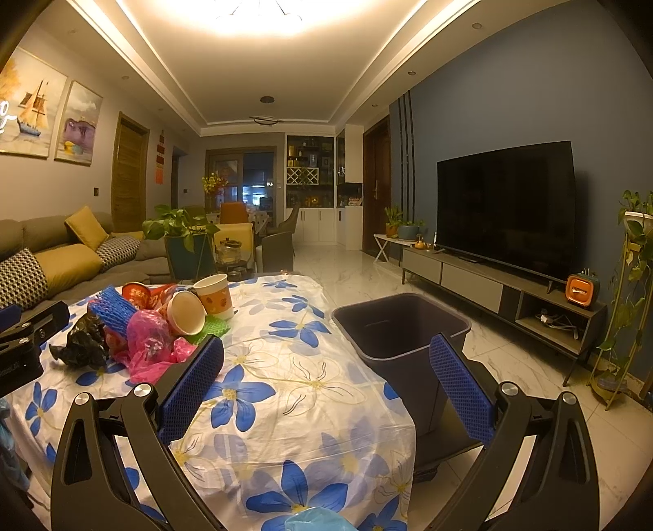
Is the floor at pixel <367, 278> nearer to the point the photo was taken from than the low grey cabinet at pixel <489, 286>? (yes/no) No
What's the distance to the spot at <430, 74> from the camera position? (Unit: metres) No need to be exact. 2.0m
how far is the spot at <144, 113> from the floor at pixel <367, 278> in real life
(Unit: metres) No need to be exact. 3.8m
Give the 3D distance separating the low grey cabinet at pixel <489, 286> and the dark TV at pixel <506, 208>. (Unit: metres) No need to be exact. 0.6m
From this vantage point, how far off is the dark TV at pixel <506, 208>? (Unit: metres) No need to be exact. 1.4m
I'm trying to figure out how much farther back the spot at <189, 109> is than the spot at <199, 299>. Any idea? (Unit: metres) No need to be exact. 2.7m
